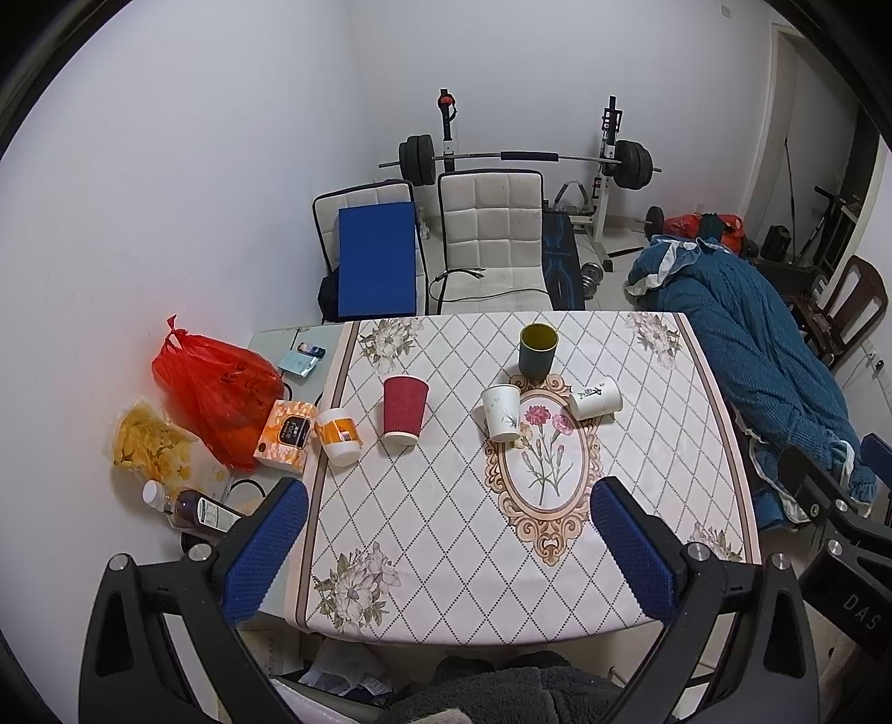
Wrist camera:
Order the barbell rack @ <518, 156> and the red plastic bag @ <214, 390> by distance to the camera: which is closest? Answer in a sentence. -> Of the barbell rack @ <518, 156> and the red plastic bag @ <214, 390>, the one in front from the camera's view is the red plastic bag.
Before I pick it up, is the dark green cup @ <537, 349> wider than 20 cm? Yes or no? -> No
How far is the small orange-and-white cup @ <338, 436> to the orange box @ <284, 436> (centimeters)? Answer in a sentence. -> The small orange-and-white cup @ <338, 436> and the orange box @ <284, 436> are 13.0 cm apart.
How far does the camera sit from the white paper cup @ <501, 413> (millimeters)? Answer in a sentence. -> Looking through the camera, the white paper cup @ <501, 413> is about 604 mm away.
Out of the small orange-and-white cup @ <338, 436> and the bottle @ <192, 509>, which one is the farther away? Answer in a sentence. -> Of the small orange-and-white cup @ <338, 436> and the bottle @ <192, 509>, the one sitting further away is the small orange-and-white cup.
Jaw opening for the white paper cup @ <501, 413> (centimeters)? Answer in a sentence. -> The real-world width of the white paper cup @ <501, 413> is close to 6.6 cm.
